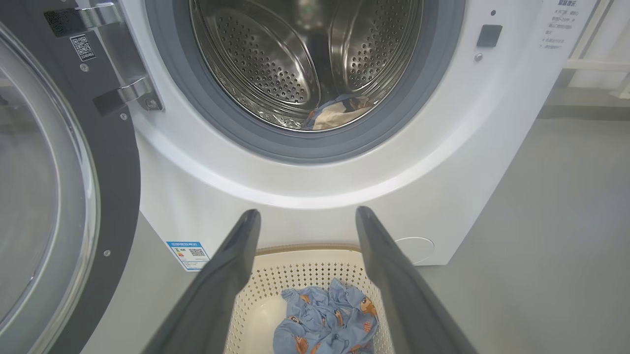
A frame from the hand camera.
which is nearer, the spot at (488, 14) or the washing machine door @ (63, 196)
The closer one is the washing machine door @ (63, 196).
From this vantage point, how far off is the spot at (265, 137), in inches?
Somewhere near 13.6 in.
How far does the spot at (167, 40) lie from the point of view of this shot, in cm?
It's about 25.6 cm away.
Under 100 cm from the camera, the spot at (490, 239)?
Yep.
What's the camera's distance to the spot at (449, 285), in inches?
The depth is 19.6 in.
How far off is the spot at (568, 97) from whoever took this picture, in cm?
The spot at (568, 97) sits about 112.8 cm away.
